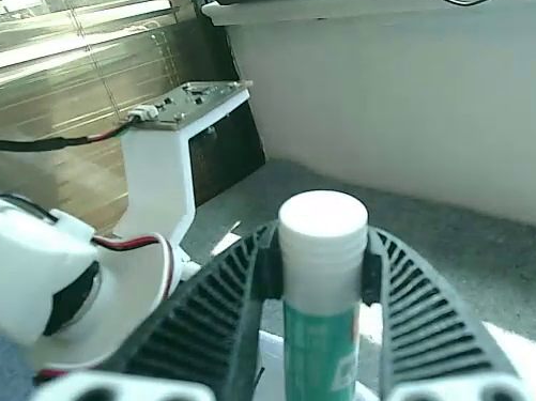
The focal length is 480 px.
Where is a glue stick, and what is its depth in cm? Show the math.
Position in the image: (315, 250)
Endpoints: (284, 295), (360, 299)
Span in pixels = sqrt((360 - 284)^2 + (299 - 295)^2) = 76 px
Actual span: about 1.9 cm
Distance = focal length * actual span / span in pixels = 480 * 1.9 / 76 = 12.0 cm
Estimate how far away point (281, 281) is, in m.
0.118
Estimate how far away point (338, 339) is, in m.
0.122
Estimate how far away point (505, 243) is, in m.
0.506
